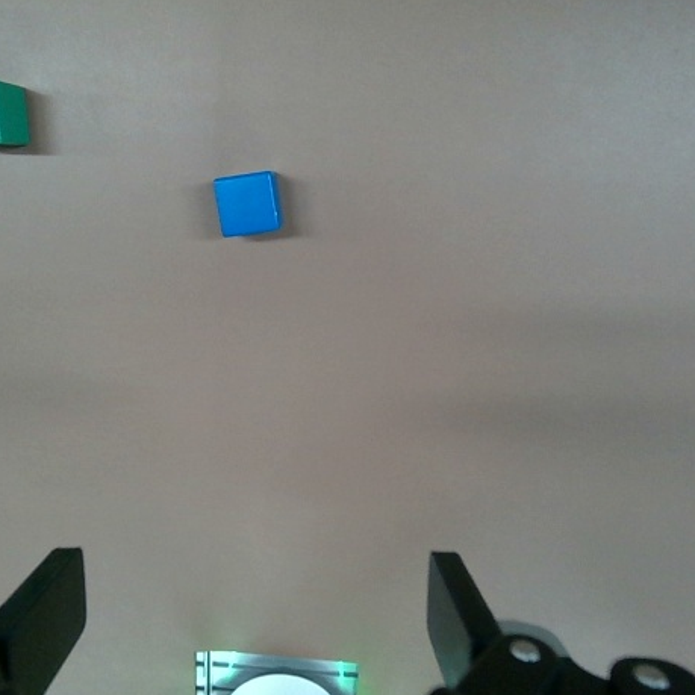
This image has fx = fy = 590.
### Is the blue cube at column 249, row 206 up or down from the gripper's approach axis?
It's up.

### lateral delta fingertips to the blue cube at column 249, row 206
About 1.2 in left.

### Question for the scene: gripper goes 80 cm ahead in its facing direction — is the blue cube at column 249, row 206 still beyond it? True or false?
False

